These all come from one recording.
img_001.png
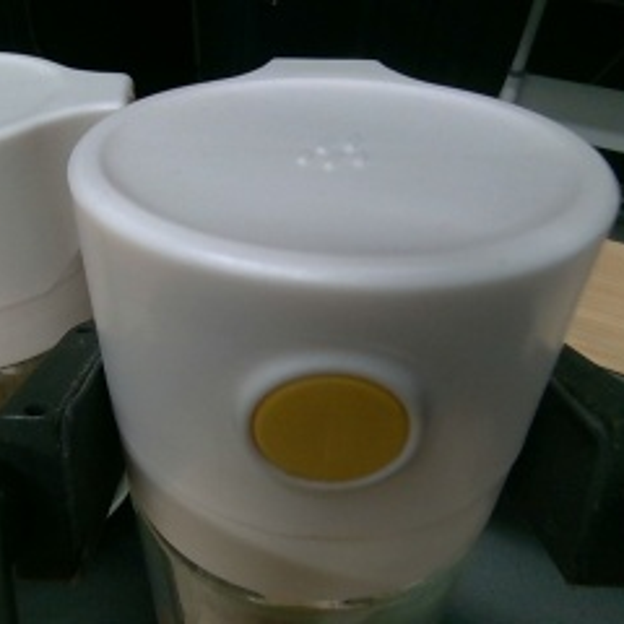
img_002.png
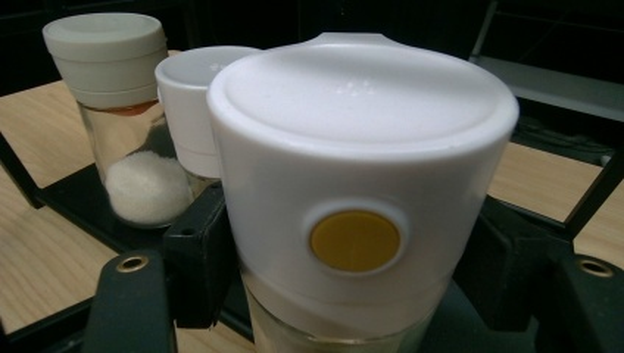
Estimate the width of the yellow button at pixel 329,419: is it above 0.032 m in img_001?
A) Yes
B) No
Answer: B
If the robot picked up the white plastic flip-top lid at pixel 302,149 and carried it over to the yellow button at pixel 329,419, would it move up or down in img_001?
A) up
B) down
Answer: B
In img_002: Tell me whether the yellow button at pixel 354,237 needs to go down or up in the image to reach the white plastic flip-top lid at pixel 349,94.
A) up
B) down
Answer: A
